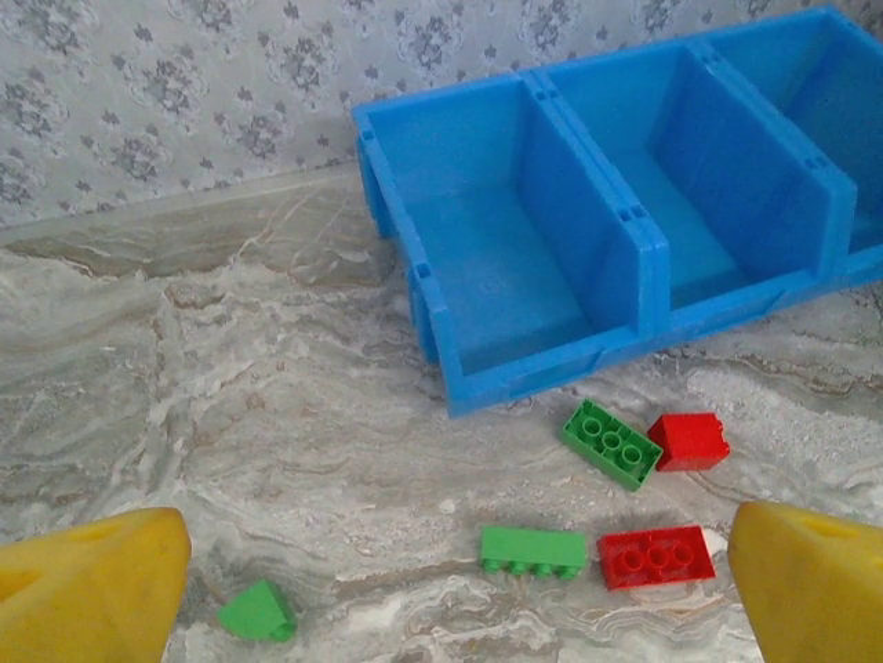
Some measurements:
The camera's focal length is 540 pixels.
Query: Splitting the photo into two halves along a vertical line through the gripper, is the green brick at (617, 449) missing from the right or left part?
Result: left
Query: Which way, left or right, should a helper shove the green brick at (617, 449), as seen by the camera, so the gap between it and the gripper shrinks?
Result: left
